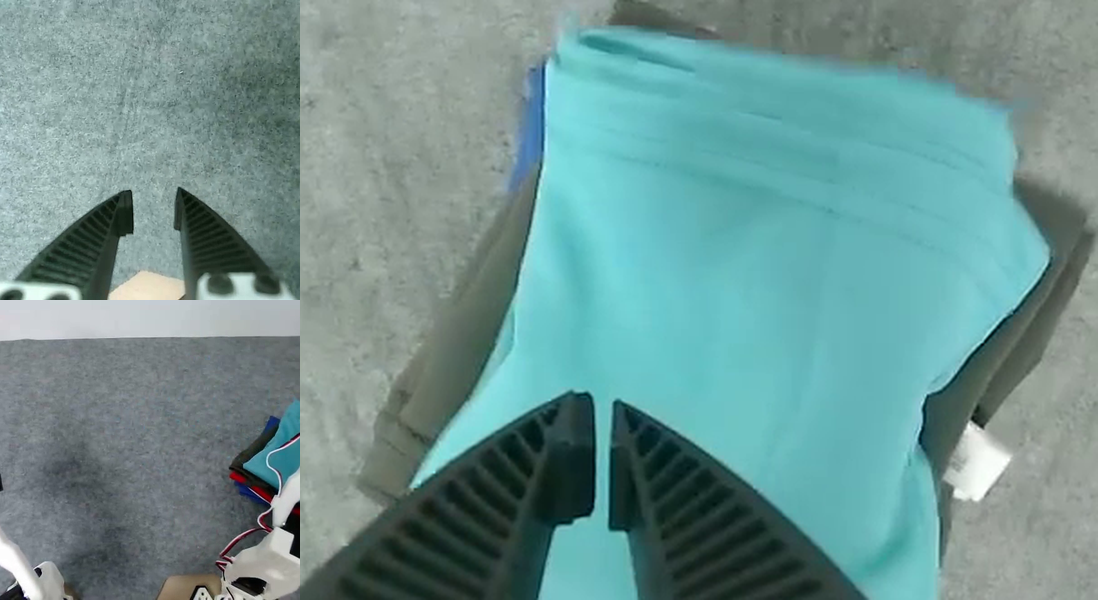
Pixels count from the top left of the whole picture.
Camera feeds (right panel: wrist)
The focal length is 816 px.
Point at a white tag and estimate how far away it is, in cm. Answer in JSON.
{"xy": [976, 472], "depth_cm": 20.1}
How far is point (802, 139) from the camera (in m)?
0.20
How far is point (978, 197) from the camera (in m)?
0.19
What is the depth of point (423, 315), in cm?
28.8
